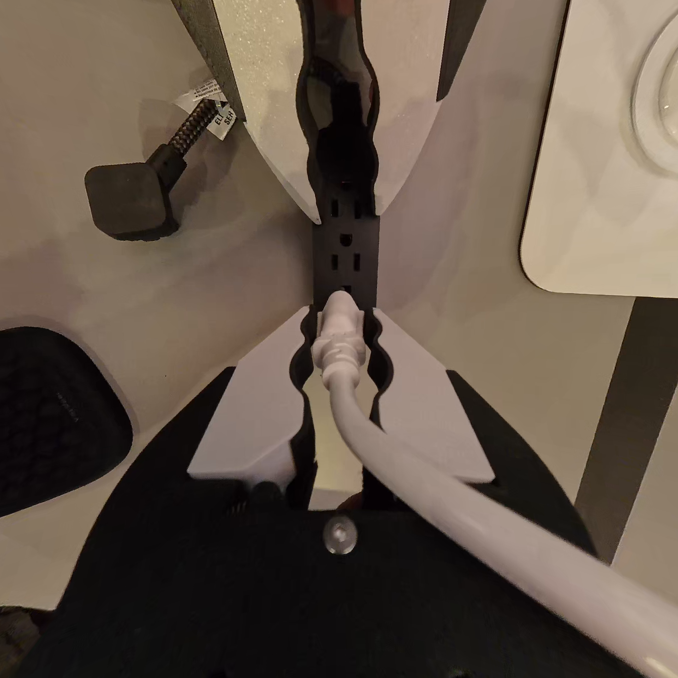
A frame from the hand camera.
Operator: Depth estimate for the point at (x=298, y=284), please. Round it. Answer in a sentence.
Robot: I'd say 19 cm.
Operator: If you stretched a string from the point at (x=259, y=329) straight to the point at (x=282, y=388), how long would it be? Round it. Tell me briefly.
Robot: Close to 12 cm.
Operator: Which is closer to the camera if you compare the point at (x=310, y=311) and the point at (x=250, y=159)? Answer in a sentence.
Robot: Pretty sure it's the point at (x=310, y=311).
Operator: Between the point at (x=282, y=388) and the point at (x=511, y=407), what's closest to the camera? Answer in a sentence.
Robot: That would be the point at (x=282, y=388).
